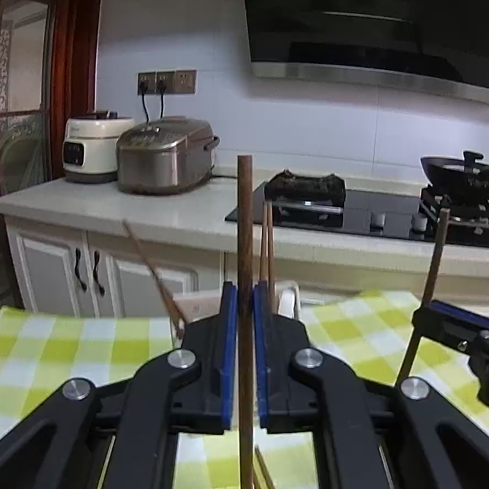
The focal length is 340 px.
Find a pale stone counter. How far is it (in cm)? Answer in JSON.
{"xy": [115, 205], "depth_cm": 86.1}
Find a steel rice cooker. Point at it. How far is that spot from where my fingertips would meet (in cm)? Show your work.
Where the fingertips would meet: at (245, 298), depth ≈ 13.1 cm
Steel rice cooker: at (167, 163), depth ≈ 93.5 cm
Ahead = object depth - fingertip depth = 93.5 - 13.1 = 80.4 cm
Right of the fingertips ≈ -22.0 cm
Down from the fingertips ≈ -16.3 cm
Total distance = sqrt(ahead^2 + right^2 + down^2) = sqrt(80.4^2 + (-22.0)^2 + (-16.3)^2) = 84.9 cm
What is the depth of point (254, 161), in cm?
125.0
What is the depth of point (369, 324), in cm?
54.1
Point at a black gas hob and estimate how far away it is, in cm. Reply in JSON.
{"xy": [379, 221], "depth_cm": 72.0}
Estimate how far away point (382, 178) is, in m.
1.150
